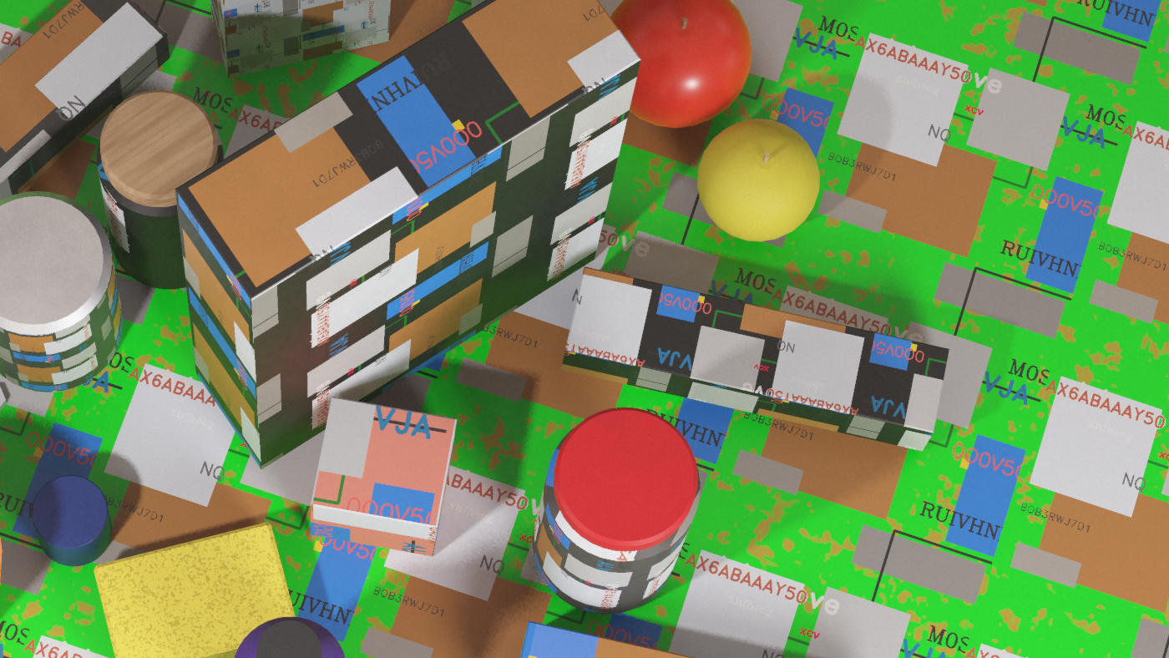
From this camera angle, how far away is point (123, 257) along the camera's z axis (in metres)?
1.870

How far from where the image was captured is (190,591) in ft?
5.960

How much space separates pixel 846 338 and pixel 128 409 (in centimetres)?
37.1

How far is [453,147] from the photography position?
1620 millimetres

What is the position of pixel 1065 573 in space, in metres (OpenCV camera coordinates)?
(0.249, 0.126, 1.886)

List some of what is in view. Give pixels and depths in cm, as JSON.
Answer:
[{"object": "box", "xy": [382, 476], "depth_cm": 181.1}, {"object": "can", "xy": [55, 293], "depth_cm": 177.7}]

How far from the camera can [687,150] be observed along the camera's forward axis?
6.362 feet

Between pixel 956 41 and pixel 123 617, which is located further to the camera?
pixel 956 41

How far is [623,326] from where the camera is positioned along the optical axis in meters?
1.868

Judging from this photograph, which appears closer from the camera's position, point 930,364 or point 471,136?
point 471,136

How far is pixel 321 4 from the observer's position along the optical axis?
1869 mm

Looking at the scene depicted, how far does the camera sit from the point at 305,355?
1.728 metres

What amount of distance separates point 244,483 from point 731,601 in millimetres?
257

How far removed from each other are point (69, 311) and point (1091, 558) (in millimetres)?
541

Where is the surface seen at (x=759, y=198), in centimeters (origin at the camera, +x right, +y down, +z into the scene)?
(9.0, -6.7, 187.6)

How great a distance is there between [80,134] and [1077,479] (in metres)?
0.552

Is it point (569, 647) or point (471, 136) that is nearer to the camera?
point (471, 136)

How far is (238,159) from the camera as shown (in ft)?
5.288
